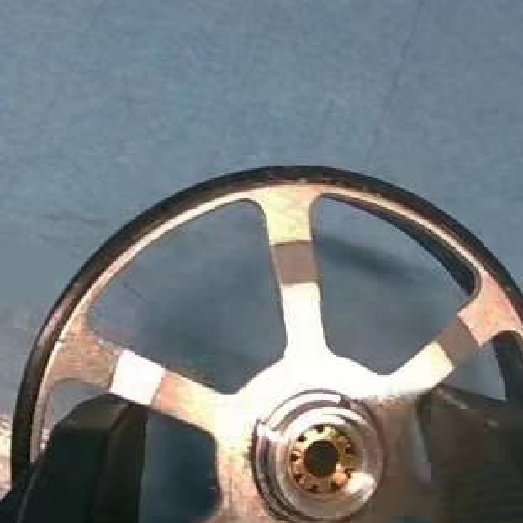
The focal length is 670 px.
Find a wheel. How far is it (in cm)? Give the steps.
Pixel: (322, 466)
Opposite edges: (31, 357), (429, 507)
Apparent span = √((429 - 31)² + (507 - 357)²) = 425 px
Actual span ≈ 6.2 cm
Depth = focal length × actual span / apparent span = 670 × 6.2 / 425 = 9.8 cm
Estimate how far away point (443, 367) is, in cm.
9.8
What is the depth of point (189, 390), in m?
0.095
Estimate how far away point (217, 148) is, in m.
0.147
